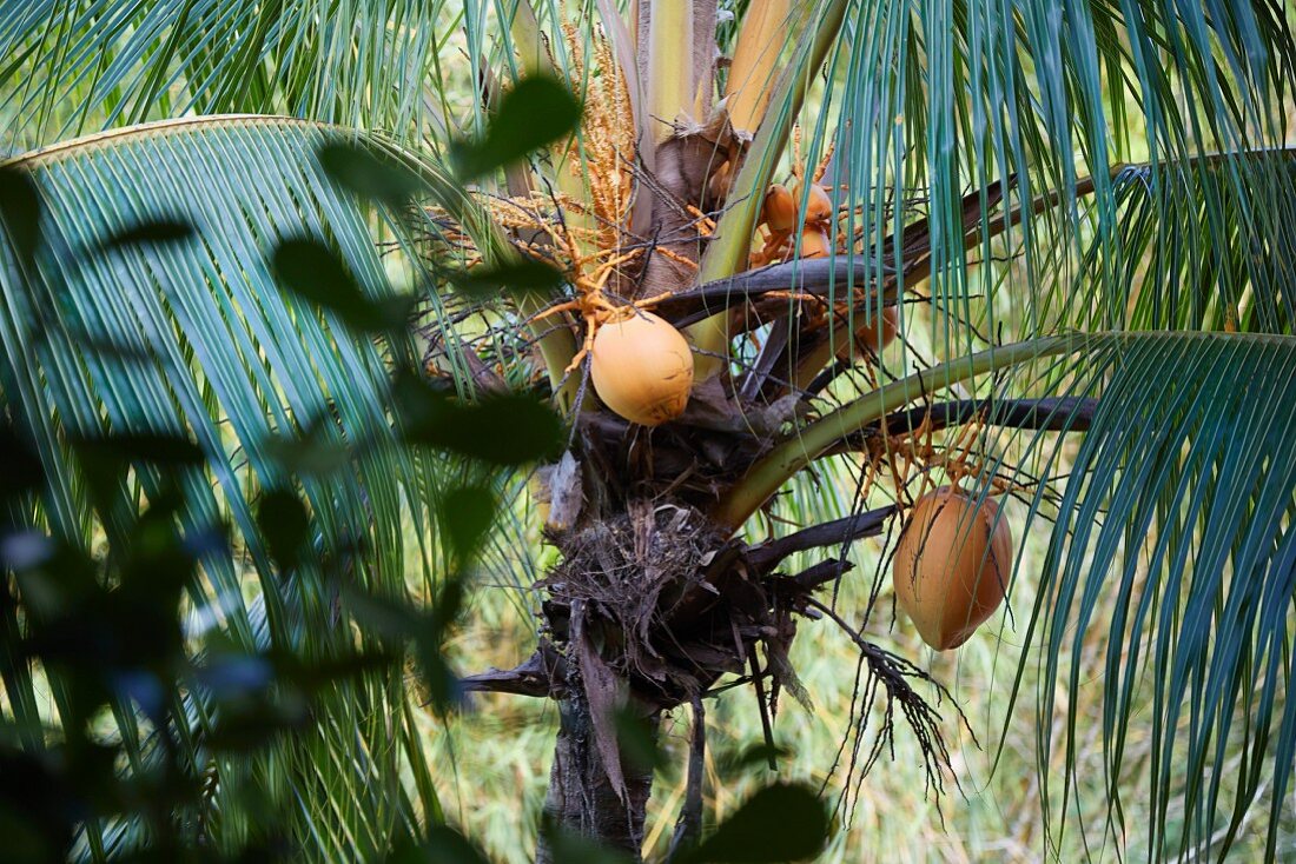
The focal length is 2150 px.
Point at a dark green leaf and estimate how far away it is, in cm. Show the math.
Location: (480, 424)
Edge pixels: (398, 407), (561, 440)
Size in pixels = sqrt((561 - 398)^2 + (440 - 407)^2) = 166 px
Real size: about 10.7 cm
Depth = focal length * real size / size in pixels = 2150 * 10.7 / 166 = 138.6 cm
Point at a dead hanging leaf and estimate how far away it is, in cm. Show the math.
Location: (600, 698)
Edge pixels: (574, 600), (623, 799)
Size in pixels = sqrt((623 - 574)^2 + (799 - 600)^2) = 205 px
Real size: about 27.8 cm
Depth = focal length * real size / size in pixels = 2150 * 27.8 / 205 = 291.6 cm
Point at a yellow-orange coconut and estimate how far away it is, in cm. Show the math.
Location: (951, 566)
Edge pixels: (941, 650), (960, 491)
Size in pixels = sqrt((960 - 941)^2 + (650 - 491)^2) = 160 px
Real size: about 21.2 cm
Depth = focal length * real size / size in pixels = 2150 * 21.2 / 160 = 284.9 cm
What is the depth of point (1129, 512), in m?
2.558
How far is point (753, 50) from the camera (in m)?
3.096
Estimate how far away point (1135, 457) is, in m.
2.596
